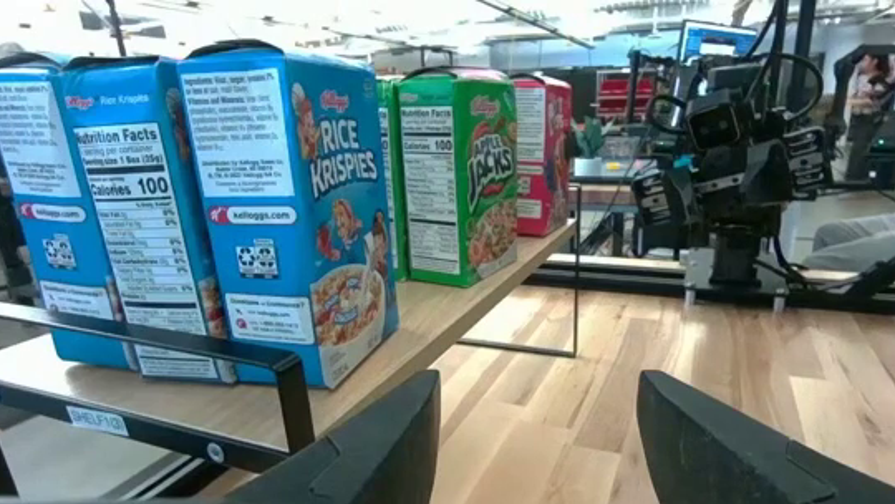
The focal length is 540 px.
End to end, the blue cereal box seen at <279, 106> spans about 12 cm.
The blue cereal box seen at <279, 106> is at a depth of 17 cm.
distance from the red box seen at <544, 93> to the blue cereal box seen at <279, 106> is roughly 28 cm
